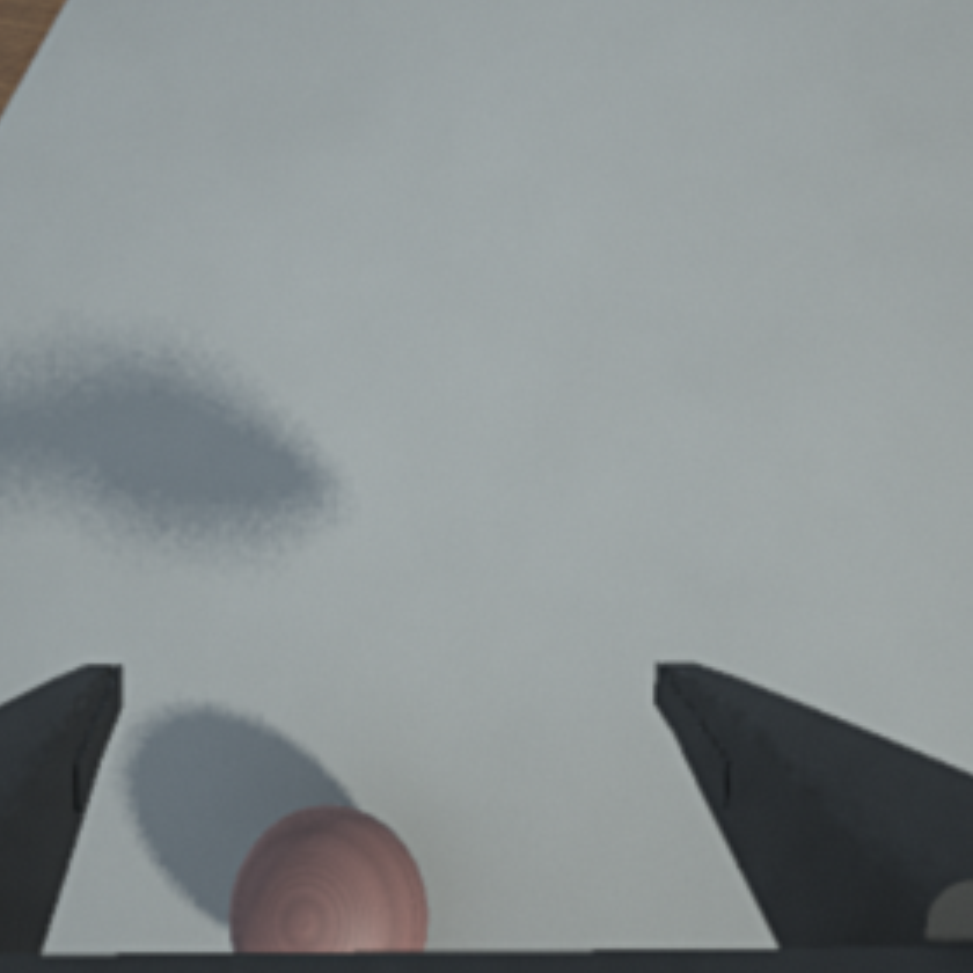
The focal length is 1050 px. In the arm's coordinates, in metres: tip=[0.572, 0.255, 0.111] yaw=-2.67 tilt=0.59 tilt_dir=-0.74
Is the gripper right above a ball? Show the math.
Ball: at (328, 887)
Spot straight below the gripper: (450, 716)
Error right in the image: about -0.019 m
Error up in the image: about -0.033 m
Image right, in the arm's axes = (cos(yaw), sin(yaw)) = (cos(-2.67), sin(-2.67)) = (-0.891, -0.454)
Image up, in the arm's axes = (-sin(yaw), cos(yaw)) = (0.454, -0.891)
Move = error right * image right + error up * image up = -0.019 * (-0.891, -0.454) + (-0.033) * (0.454, -0.891) = (0.002, 0.038) m
Target = tip + move = (0.572, 0.255) + (0.002, 0.038) = (0.574, 0.293) m
Distance to move = sqrt(0.002^2 + 0.038^2) = 0.038 m
Lined up (within 0.02 m)? 0.038 >= 0.02, so no
